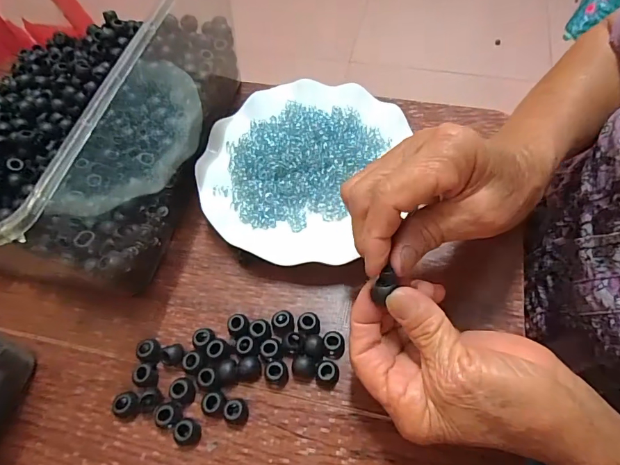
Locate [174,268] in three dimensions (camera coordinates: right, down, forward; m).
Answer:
(-0.108, 0.029, 0.329)

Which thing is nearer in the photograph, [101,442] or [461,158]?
[461,158]

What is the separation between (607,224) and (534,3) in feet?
5.066

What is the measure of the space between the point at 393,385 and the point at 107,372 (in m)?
0.205

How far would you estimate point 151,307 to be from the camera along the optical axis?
0.315m

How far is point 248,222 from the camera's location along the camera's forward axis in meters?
0.320

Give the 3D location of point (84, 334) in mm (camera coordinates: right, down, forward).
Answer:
(-166, 75, 311)

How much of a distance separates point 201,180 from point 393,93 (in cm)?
101.9

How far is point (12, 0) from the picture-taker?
0.886 m

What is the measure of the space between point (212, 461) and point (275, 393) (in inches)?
2.10

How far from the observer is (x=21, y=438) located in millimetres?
280

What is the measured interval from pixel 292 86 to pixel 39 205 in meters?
0.249

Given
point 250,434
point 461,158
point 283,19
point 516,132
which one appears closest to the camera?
point 461,158

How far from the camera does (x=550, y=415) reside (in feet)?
0.577

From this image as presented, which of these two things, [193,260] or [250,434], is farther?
[193,260]

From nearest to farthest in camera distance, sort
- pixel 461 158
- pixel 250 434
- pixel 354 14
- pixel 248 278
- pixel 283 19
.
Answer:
pixel 461 158
pixel 250 434
pixel 248 278
pixel 354 14
pixel 283 19

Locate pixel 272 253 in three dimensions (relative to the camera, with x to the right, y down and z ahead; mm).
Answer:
(-27, 15, 299)

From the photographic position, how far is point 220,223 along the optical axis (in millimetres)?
316

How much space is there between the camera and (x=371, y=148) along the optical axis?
1.115 feet

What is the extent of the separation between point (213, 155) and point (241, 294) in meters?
0.126

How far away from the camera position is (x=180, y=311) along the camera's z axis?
1.020 feet

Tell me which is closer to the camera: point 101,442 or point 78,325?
point 101,442

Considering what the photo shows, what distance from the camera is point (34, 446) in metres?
0.276
